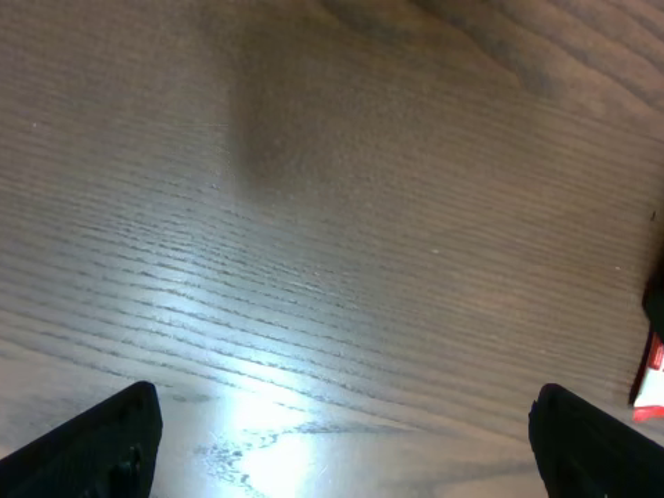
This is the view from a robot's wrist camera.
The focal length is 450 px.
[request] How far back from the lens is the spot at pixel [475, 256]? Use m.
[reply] 0.220 meters
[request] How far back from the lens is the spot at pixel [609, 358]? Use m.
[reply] 0.244 meters
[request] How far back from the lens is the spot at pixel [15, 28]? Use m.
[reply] 0.174 meters
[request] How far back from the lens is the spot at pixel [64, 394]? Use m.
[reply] 0.213 meters
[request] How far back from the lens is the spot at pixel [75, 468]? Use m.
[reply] 0.072 meters
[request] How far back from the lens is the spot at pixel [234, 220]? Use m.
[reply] 0.202 meters
